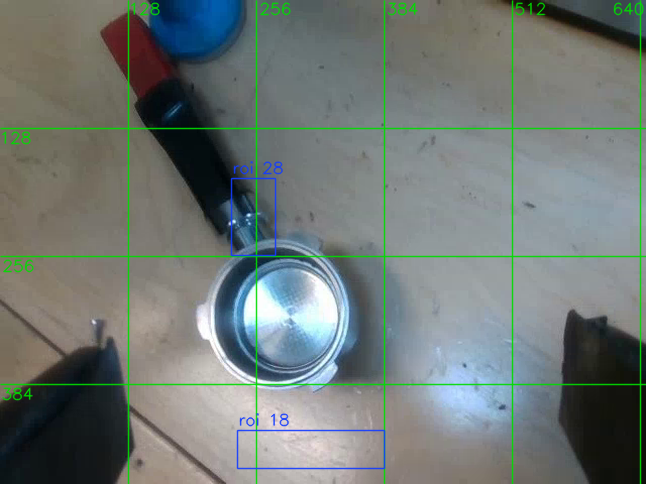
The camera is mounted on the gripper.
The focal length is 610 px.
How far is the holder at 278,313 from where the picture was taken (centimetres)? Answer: around 25.9 centimeters
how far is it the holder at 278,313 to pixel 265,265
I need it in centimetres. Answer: around 2.1 centimeters
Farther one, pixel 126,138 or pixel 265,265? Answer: pixel 126,138
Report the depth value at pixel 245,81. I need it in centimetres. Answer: around 31.3 centimeters
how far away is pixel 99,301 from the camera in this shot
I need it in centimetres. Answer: around 31.4 centimeters
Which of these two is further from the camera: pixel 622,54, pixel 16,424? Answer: pixel 622,54
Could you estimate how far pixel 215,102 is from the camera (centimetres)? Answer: around 31.6 centimeters
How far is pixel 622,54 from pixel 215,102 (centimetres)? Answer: around 18.9 centimeters
